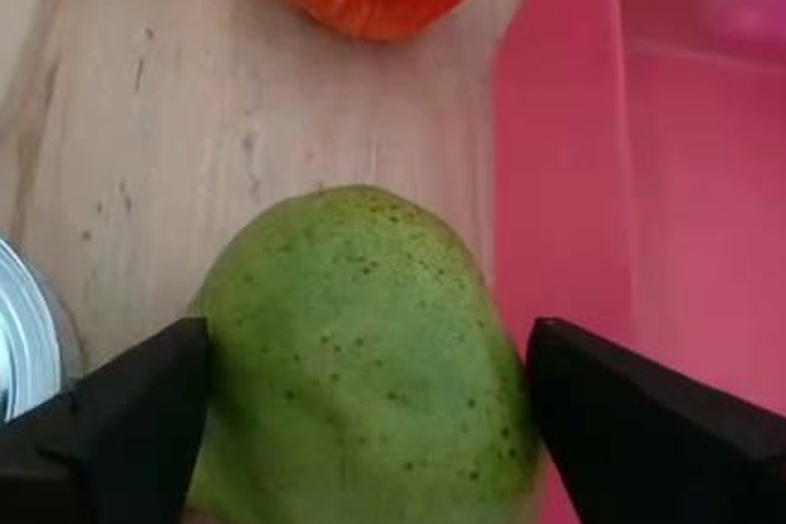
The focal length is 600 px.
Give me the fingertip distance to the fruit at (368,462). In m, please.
About 0.027 metres.

